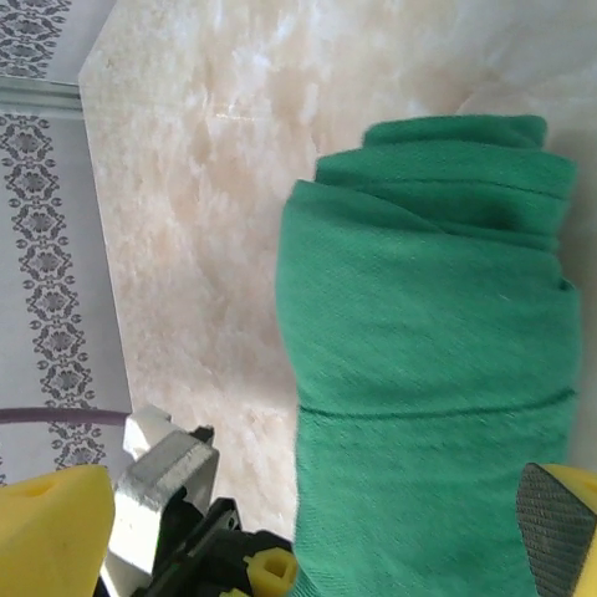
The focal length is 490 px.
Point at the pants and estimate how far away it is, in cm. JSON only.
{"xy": [428, 361], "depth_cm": 14.0}
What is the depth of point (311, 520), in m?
0.162
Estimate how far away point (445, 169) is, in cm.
14.1
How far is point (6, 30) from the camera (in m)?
0.569
